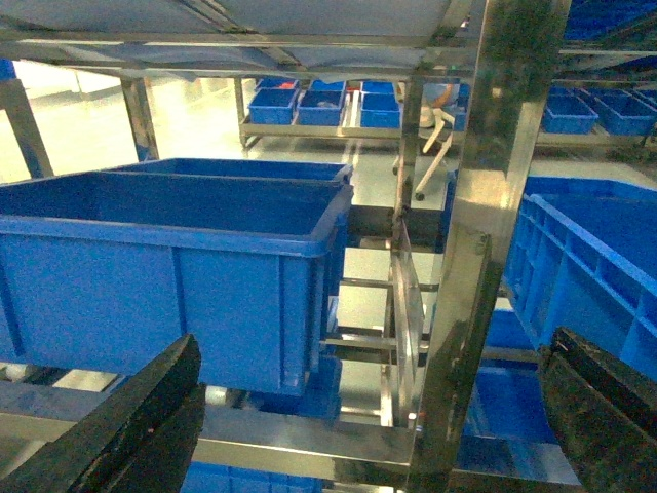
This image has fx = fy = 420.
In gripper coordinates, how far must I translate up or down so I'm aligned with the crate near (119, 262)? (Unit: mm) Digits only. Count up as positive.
-136
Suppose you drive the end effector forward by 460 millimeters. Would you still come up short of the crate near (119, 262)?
no
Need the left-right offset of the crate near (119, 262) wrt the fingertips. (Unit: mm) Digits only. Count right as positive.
-213
